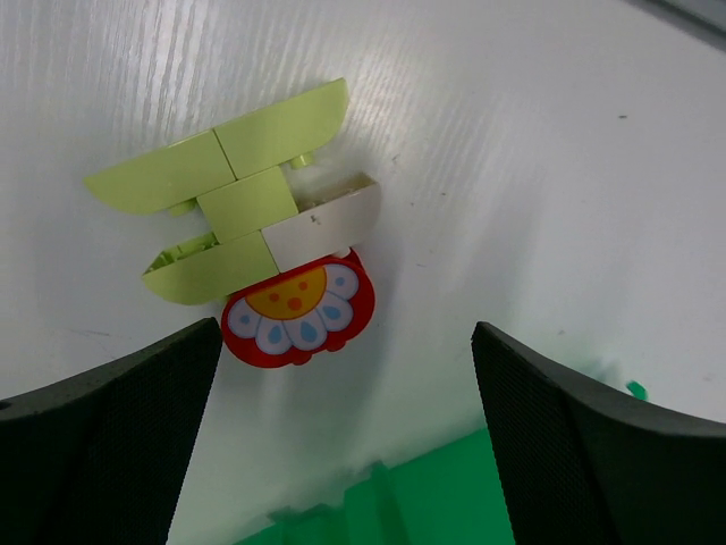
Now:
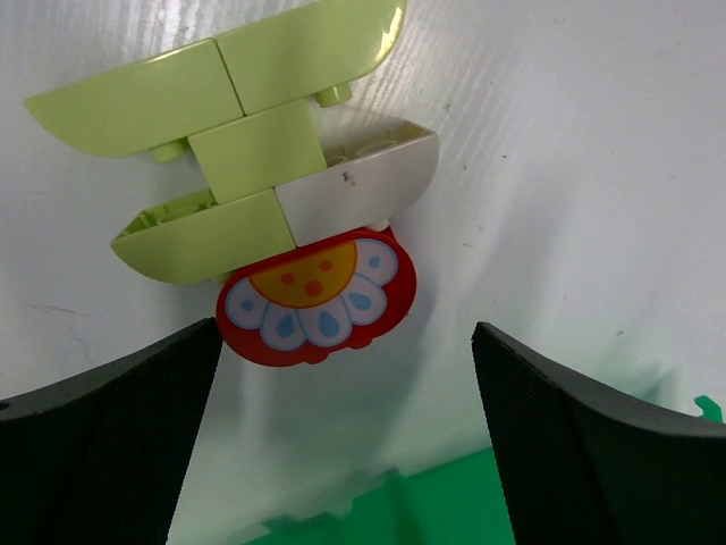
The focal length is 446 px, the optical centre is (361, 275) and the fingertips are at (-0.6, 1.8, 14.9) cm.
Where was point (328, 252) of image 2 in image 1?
[304, 275]
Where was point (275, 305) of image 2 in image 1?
[266, 319]
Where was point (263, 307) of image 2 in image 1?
[257, 320]
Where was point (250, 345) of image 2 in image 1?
[248, 351]
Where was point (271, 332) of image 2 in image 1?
[264, 339]
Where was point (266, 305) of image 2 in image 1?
[259, 319]
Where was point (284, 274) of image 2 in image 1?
[271, 294]
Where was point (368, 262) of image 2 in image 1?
[335, 282]
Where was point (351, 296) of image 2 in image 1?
[324, 309]
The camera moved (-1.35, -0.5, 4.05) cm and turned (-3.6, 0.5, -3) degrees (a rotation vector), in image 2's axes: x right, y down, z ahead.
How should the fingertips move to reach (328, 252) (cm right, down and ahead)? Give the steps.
Match in image 1: (304, 275)
Lens distortion: small
Corrected for the turn = (304, 275) rotated by (3.6, -0.5, 3) degrees = (301, 244)
Shift in x = 301 − 328 = -27 px
Pixels from centre = 301 − 361 = -60 px
Depth = (focal length × move right − pixels from centre × move ahead) / shift = (446 × (-1.35) − (-60) × 4.05) / (-27) = (-602.1 − (-243)) / (-27) = -359.1 / (-27) = 13.3 cm
Right of the camera = (x − centre x) × depth / focal length = (328 − 361) × 13.3 / 446 = -1.0 cm
Down from the camera = (y − centre y) × depth / focal length = (252 − 275) × 13.3 / 446 = -0.7 cm
From the fingertips = (right, down, depth) − fingertips = (-1.0, -0.7, 13.3) − (-0.6, 1.8, 14.9) = (-0.4, -2.5, -1.6) cm
Between the fingers? no
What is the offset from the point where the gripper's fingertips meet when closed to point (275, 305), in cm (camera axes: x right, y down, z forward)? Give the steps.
Match in image 1: (266, 319)
Lens distortion: small
Corrected for the turn = (266, 319) rotated by (3.6, -0.5, 3) degrees = (261, 286)
Shift in y = 286 − 305 = -19 px
Pixels from centre = 286 − 275 = 11 px
Depth = (focal length × move down − pixels from centre × move ahead) / shift = (446 × (-0.5) − 11 × 4.05) / (-19) = (-223 − 44.55) / (-19) = -267.55 / (-19) = 14.1 cm
Right of the camera = (x − centre x) × depth / focal length = (275 − 361) × 14.1 / 446 = -2.7 cm
Down from the camera = (y − centre y) × depth / focal length = (305 − 275) × 14.1 / 446 = 0.9 cm
From the fingertips = (right, down, depth) − fingertips = (-2.7, 0.9, 14.1) − (-0.6, 1.8, 14.9) = (-2.1, -0.9, -0.8) cm
Between the fingers? maybe
